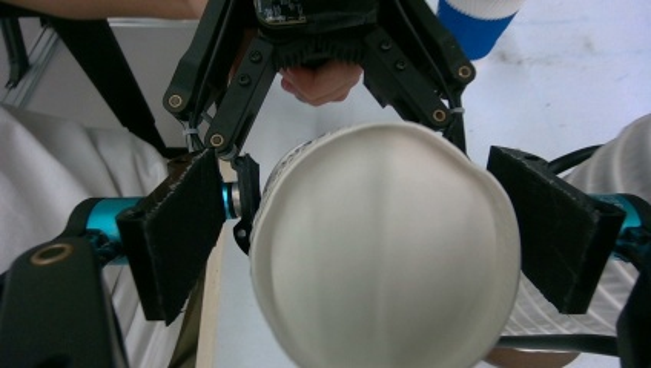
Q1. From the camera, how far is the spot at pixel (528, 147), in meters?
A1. 0.304 m

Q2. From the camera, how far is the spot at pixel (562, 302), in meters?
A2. 0.074 m

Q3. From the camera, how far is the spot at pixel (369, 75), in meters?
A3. 0.149 m

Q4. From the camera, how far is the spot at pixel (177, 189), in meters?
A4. 0.079 m

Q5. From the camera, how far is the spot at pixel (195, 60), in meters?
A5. 0.130 m

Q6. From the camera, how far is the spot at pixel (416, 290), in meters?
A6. 0.079 m

